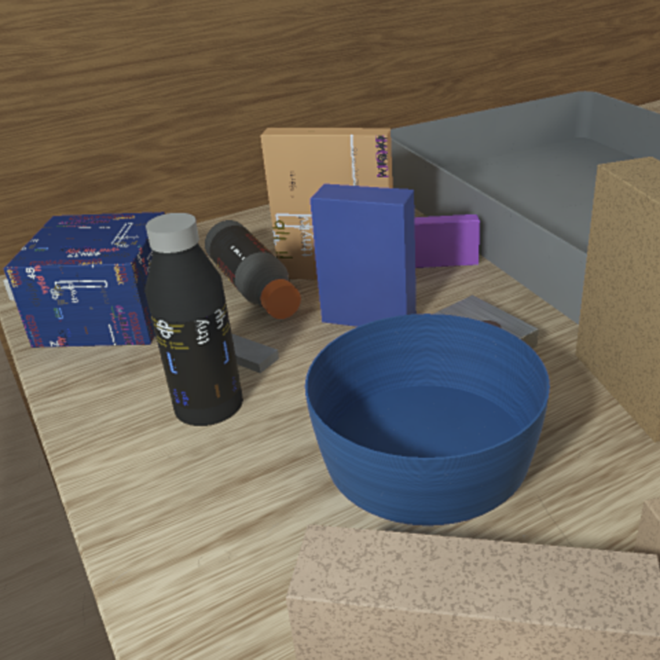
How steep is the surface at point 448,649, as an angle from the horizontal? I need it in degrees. 90°
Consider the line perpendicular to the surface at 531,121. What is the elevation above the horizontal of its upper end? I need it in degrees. 0°
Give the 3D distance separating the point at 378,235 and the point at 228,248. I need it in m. 0.16 m
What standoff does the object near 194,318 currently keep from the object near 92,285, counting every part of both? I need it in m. 0.08 m
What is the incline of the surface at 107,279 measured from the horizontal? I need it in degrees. 90°
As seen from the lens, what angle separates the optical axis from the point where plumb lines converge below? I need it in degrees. 58°
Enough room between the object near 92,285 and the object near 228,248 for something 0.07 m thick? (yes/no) No
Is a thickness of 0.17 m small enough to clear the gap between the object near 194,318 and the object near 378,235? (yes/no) No
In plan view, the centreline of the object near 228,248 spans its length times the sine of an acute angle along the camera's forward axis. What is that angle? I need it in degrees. 64°
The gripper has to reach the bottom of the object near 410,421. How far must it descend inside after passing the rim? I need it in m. 0.06 m
